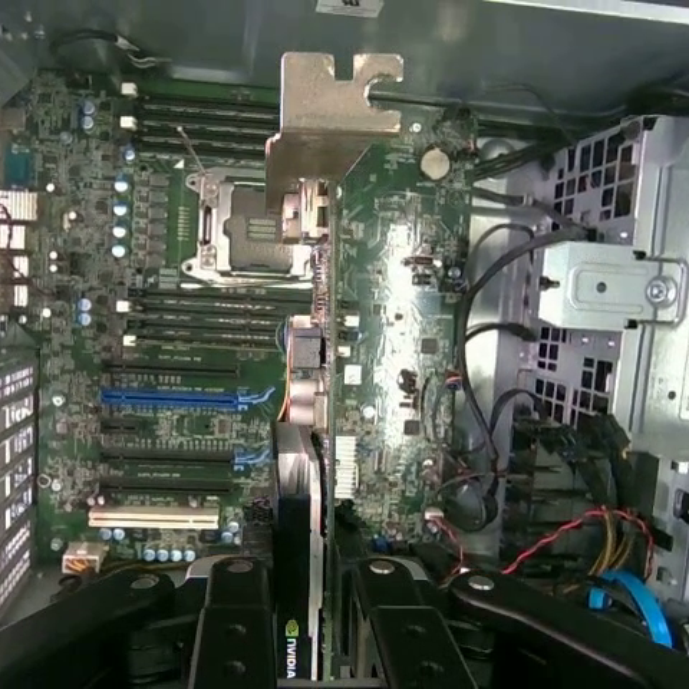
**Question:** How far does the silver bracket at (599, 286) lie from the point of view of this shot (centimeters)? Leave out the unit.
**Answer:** 31.5

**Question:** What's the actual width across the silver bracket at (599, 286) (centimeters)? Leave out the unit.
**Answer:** 4.8

